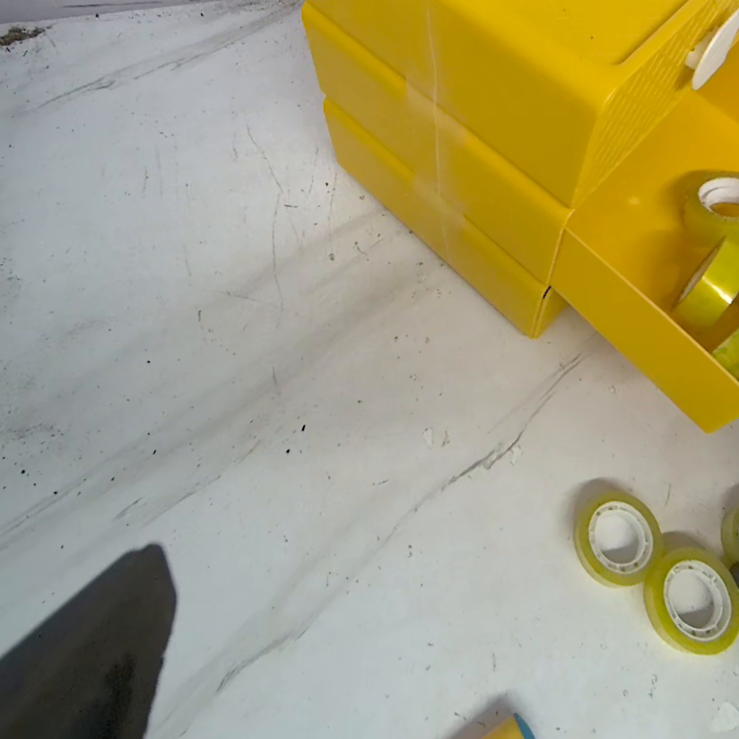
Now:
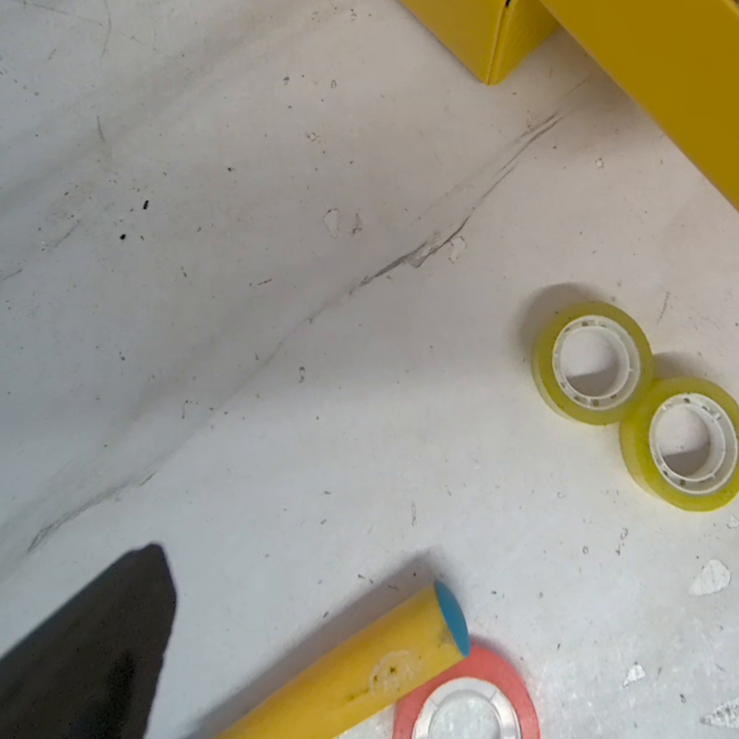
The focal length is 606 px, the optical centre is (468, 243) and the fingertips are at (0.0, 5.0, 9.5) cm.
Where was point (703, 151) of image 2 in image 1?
[669, 389]
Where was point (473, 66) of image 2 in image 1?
[520, 326]
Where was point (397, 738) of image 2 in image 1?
out of view
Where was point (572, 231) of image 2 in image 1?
[597, 440]
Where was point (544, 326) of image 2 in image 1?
[581, 510]
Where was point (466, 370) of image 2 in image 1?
[527, 546]
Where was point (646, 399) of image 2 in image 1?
[659, 565]
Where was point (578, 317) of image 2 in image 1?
[605, 504]
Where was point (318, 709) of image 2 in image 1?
out of view
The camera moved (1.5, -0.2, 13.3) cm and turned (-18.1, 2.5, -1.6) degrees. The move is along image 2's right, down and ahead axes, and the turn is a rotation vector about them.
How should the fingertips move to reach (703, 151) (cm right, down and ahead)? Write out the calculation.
Match in image 1: (669, 389)
Lens distortion: small
Corrected for the turn = (669, 389) rotated by (18.1, -2.5, 1.6) degrees = (634, 199)
Disparity in x = 634 - 703 = -69 px
Pixels from centre = 634 - 468 = 166 px
Depth = (focal length * move right - pixels from centre * move ahead) / disparity = (606 * 1.5 - 166 * 13.3) / (-69) = (909 - 2207.8) / (-69) = -1298.8 / (-69) = 18.8 cm
Right of the camera: about 7.3 cm
Down from the camera: about -2.7 cm
Offset = (right, down, depth) - fingertips = (7.3, -2.7, 18.8) - (0.0, 5.0, 9.5) = (7.3, -7.7, 9.3) cm
Would closing now pinch that exact spot? no
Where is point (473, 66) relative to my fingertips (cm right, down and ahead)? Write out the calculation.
Match in image 1: (520, 326)
Lens distortion: small, but non-square pixels can throw off triangulation
Depth by eye: about 27.1 cm
Right of the camera: about 0.2 cm
Down from the camera: about -7.4 cm
Offset = (right, down, depth) - fingertips = (0.2, -7.4, 27.1) - (0.0, 5.0, 9.5) = (0.2, -12.4, 17.6) cm
Would closing now pinch that exact spot? no
